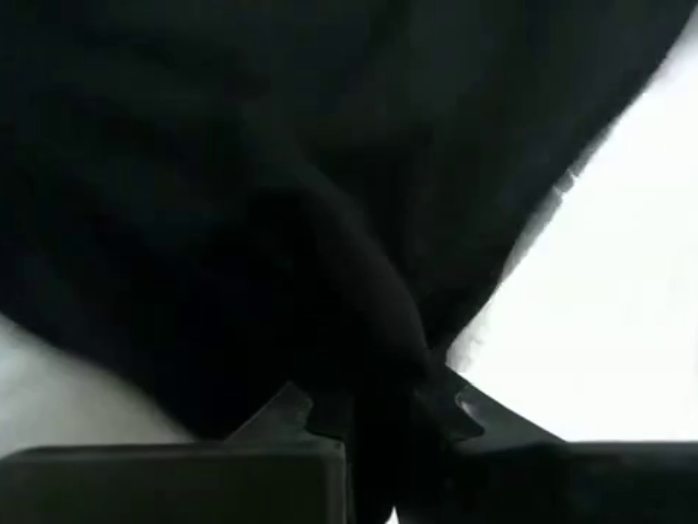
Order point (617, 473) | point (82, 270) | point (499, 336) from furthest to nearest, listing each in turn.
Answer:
point (499, 336), point (82, 270), point (617, 473)

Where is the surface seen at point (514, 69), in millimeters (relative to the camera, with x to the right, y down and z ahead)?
(62, -73, 182)

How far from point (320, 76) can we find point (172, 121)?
0.162ft

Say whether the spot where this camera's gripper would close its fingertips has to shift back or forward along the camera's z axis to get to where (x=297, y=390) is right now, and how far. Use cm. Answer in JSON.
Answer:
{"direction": "back", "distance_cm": 3.7}

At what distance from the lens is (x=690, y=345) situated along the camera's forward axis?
210 millimetres

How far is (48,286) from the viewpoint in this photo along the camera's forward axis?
0.10 metres

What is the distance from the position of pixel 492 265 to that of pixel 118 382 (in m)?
0.12

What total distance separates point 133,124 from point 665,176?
0.22 m

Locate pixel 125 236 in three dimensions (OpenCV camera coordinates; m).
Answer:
(-0.053, -0.006, 0.109)

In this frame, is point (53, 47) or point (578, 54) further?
point (578, 54)

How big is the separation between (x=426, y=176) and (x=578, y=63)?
0.09m

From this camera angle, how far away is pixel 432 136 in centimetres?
16.1

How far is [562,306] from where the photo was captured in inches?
6.64

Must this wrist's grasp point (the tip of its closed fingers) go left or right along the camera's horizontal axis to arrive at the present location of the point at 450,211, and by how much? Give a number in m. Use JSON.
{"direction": "right", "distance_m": 0.030}

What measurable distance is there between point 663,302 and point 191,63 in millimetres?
203

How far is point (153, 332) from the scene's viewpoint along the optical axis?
10.9 centimetres

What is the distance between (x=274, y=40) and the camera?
13.6 centimetres

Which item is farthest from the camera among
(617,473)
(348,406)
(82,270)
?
(82,270)

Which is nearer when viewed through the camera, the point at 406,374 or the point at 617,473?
the point at 617,473

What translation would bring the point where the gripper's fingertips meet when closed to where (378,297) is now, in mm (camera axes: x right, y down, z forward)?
(4, -11, 11)

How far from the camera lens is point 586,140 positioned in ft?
0.62

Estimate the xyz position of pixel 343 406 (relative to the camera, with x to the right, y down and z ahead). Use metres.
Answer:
(-0.001, 0.021, 0.068)

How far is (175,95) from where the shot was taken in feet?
0.40

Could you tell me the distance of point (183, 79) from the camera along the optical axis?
0.12 m

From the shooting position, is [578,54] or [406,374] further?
[578,54]

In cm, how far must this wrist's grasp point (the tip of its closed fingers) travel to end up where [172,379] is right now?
4.6

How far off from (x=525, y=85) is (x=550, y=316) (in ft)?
0.29
